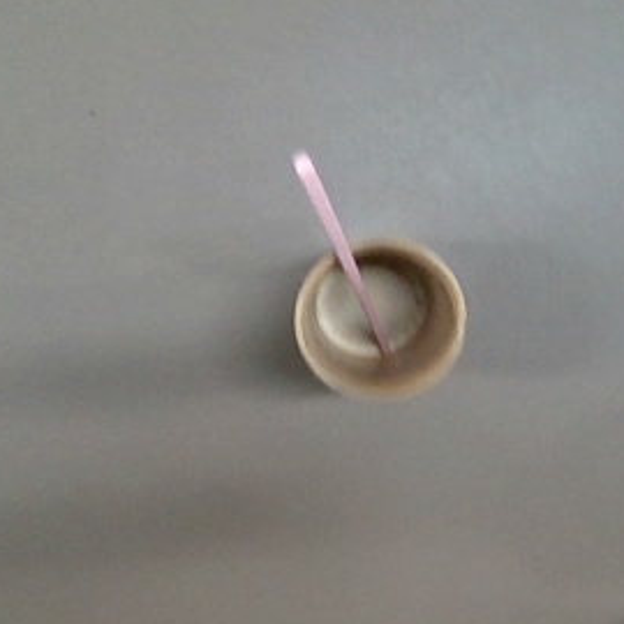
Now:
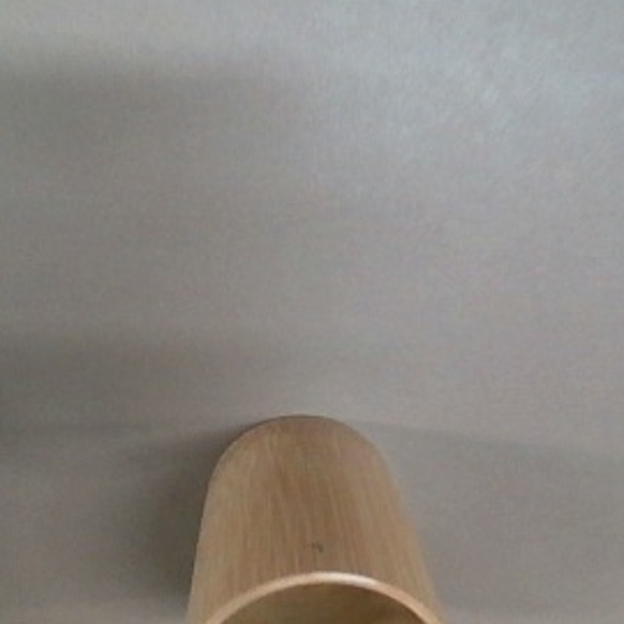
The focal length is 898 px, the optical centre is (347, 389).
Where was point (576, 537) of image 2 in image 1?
[573, 309]
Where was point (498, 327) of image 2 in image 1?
[490, 159]
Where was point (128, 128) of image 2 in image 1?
[240, 60]
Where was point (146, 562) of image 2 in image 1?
[276, 356]
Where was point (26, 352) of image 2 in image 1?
[188, 213]
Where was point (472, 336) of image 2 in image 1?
[474, 168]
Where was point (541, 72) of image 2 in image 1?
out of view
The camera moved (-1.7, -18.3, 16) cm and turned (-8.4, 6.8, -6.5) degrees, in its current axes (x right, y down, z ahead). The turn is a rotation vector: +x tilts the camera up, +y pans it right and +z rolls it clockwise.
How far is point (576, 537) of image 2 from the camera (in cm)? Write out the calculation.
In image 1: (573, 309)
Lens distortion: small
Corrected for the turn = (573, 309) rotated by (8.4, -6.8, 6.5) degrees = (481, 198)
Shift in y = 198 - 537 = -339 px
Pixels from centre = 198 - 389 = -191 px
Depth = (focal length × move down - pixels from centre × move ahead) / shift = (898 × (-18.3) - (-191) × 16) / (-339) = (-16433.4 - (-3056)) / (-339) = -13377.4 / (-339) = 39.5 cm
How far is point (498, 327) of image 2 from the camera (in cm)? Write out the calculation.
In image 1: (490, 159)
Lens distortion: small
Corrected for the turn = (490, 159) rotated by (8.4, -6.8, 6.5) degrees = (420, 29)
Shift in y = 29 - 327 = -298 px
Pixels from centre = 29 - 389 = -360 px
Depth = (focal length × move down - pixels from centre × move ahead) / shift = (898 × (-18.3) - (-360) × 16) / (-298) = (-16433.4 - (-5760)) / (-298) = -10673.4 / (-298) = 35.8 cm
